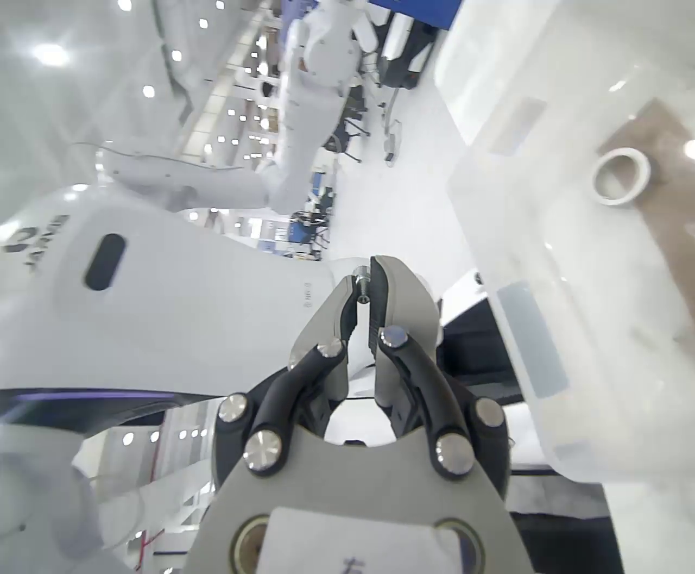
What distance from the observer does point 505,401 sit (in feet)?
2.307

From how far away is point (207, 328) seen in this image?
30.2 cm

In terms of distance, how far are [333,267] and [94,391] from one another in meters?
0.327

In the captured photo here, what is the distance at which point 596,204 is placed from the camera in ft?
0.797

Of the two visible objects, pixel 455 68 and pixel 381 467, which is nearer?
pixel 381 467

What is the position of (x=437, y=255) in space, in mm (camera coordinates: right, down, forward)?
(489, -106, 1643)

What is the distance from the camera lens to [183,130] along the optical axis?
4.358 metres

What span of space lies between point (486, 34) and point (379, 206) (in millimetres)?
2200

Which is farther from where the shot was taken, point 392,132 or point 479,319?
point 392,132

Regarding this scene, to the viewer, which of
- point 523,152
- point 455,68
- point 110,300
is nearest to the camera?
point 110,300

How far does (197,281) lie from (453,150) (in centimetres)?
173.0

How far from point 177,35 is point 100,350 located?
570.9 centimetres

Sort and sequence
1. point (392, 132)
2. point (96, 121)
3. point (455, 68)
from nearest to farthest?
point (455, 68)
point (392, 132)
point (96, 121)

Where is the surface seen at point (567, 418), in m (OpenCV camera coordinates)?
(0.203, 0.145, 0.247)

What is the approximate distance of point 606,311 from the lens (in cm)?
22.8

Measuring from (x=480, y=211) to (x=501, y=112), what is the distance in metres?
0.110

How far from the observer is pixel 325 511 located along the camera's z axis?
4.9cm

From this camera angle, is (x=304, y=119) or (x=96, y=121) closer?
(x=304, y=119)

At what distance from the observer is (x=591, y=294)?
241mm

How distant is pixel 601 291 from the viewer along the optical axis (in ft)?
0.766

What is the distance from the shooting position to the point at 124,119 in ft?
10.220

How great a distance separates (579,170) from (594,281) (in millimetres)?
114

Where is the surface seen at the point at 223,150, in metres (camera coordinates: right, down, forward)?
(-2.637, -2.339, 4.833)
